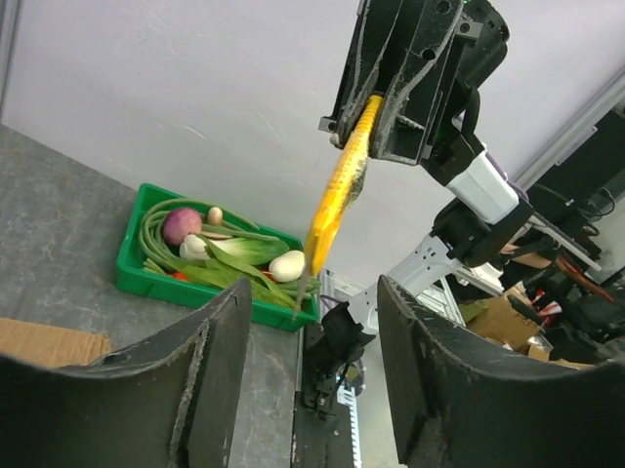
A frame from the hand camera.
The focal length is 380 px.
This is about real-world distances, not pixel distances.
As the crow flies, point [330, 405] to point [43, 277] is 0.498 m.
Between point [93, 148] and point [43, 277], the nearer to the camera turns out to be point [43, 277].
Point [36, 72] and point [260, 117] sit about 0.431 m from each other.
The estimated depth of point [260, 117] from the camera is 0.785 m.
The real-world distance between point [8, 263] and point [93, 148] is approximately 0.348 m.
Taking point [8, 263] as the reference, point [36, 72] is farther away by 0.185 m.
